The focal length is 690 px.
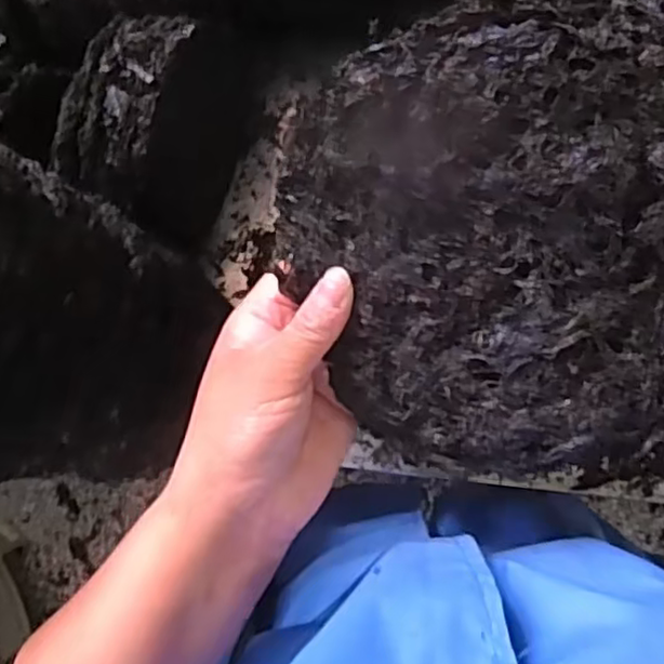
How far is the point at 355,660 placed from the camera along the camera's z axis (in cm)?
25.1

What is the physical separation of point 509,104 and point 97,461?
16.03 inches

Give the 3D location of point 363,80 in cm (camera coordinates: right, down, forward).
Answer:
(1.3, -9.8, 25.6)

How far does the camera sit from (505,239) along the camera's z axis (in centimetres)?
27.0

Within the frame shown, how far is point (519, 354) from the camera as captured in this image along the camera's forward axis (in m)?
0.282

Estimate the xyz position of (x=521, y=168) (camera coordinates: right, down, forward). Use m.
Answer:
(0.074, -0.064, 0.255)

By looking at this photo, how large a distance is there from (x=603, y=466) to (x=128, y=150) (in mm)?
504

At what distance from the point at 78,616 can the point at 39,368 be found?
0.530 ft

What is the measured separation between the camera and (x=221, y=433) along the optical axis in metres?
0.289

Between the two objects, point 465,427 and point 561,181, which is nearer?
point 561,181

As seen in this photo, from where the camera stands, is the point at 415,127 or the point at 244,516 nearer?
the point at 415,127

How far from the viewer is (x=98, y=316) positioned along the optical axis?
45.6cm

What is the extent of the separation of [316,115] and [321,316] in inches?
3.26

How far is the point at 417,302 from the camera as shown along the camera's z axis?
286 mm

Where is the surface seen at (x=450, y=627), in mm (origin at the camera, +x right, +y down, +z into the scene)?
(44, 103, 267)

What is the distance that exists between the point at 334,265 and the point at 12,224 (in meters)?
0.179

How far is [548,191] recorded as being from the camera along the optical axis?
0.254m

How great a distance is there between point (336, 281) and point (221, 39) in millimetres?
419

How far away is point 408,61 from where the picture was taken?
250mm

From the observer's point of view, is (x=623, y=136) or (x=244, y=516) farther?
(x=244, y=516)

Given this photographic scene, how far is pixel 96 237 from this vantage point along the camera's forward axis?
447 millimetres
